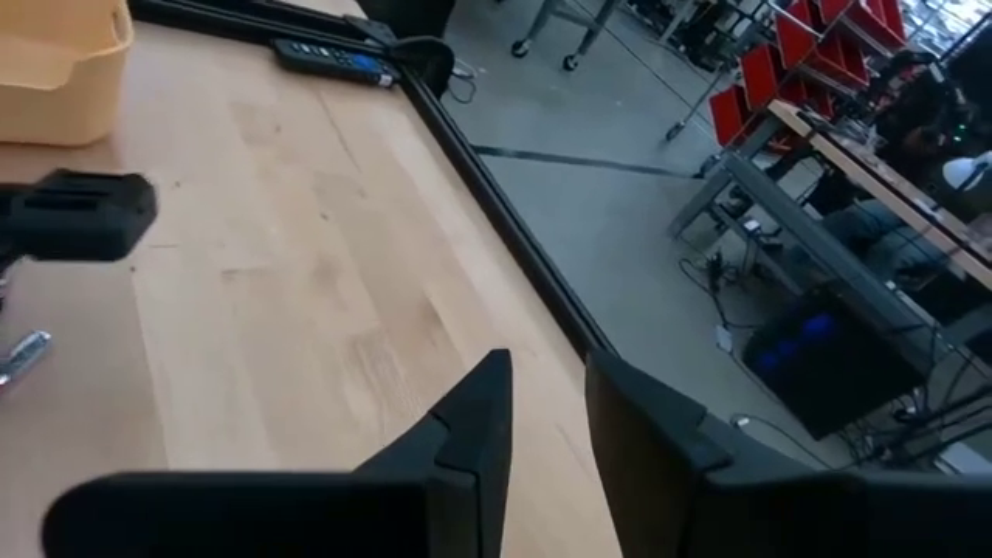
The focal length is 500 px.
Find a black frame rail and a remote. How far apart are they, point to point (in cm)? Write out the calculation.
Black frame rail: at (245, 25), depth ≈ 50.4 cm
Remote: at (307, 59), depth ≈ 51.2 cm
Gap across the image ≈ 6.9 cm
Depth gap = 51.2 - 50.4 = 0.8 cm
Straight-line distance = sqrt(gap across the image^2 + depth gap^2) = sqrt(6.9^2 + 0.8^2) = 6.9 cm
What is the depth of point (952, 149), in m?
2.129
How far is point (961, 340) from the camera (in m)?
1.961
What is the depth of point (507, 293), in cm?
44.0
